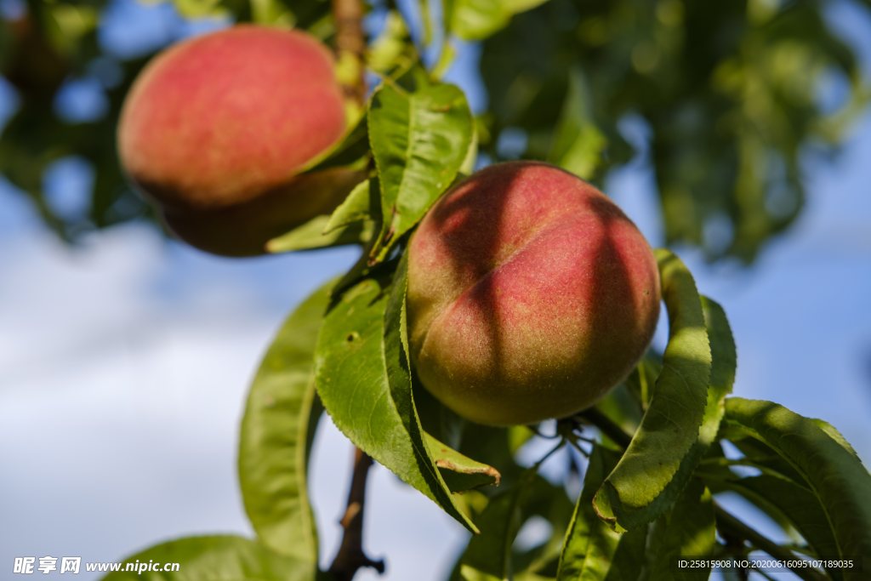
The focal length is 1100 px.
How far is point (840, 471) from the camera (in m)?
0.27
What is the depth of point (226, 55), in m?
0.39
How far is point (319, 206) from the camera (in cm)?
37.7
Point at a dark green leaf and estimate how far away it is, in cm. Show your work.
Position in the image: (663, 412)
Endpoints: (632, 527), (687, 270)
Apparent size = √((687 - 632)² + (527 - 270)²) = 263 px
Real size ≈ 6.5 cm
Depth = focal length × real size / apparent size = 1100 × 6.5 / 263 = 27.2 cm
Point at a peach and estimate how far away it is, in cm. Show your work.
Position in the image: (528, 294)
Endpoints: (473, 420), (577, 179)
Apparent size = √((577 - 473)² + (420 - 179)²) = 262 px
Real size ≈ 7.0 cm
Depth = focal length × real size / apparent size = 1100 × 7.0 / 262 = 29.4 cm
